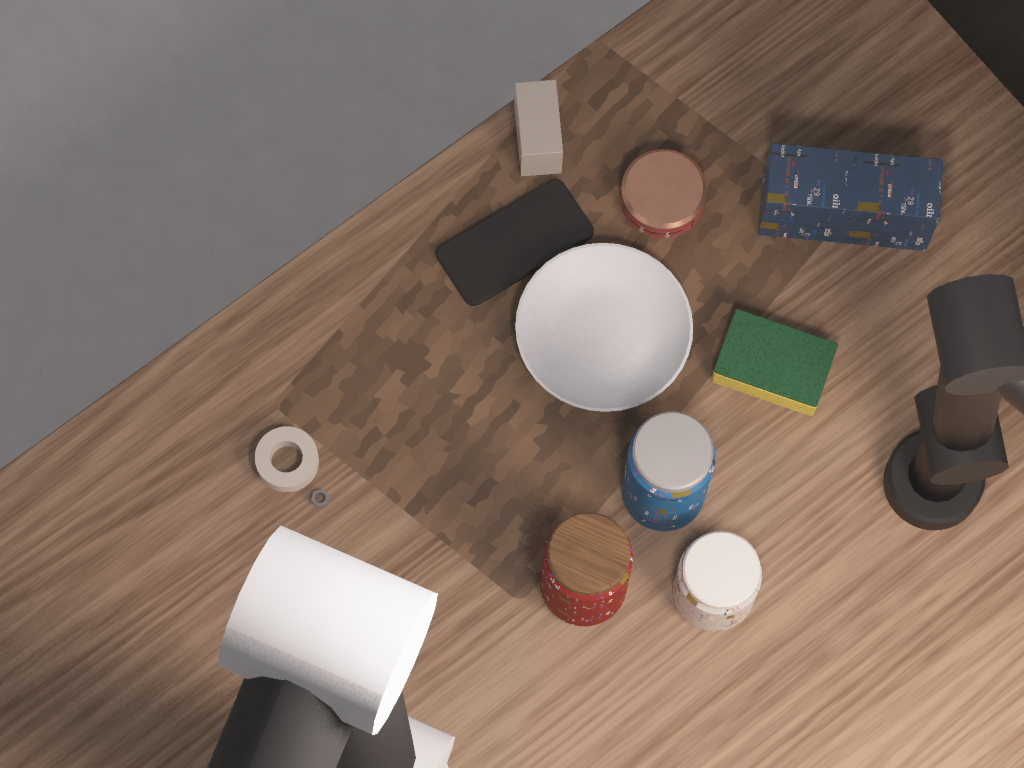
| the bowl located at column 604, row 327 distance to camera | 2.82 metres |
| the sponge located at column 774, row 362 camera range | 2.77 metres |
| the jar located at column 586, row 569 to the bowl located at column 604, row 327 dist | 0.31 metres |
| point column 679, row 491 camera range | 2.63 metres |
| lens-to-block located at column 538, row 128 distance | 2.82 metres |
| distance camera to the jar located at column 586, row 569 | 2.61 metres |
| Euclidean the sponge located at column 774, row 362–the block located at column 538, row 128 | 0.33 metres |
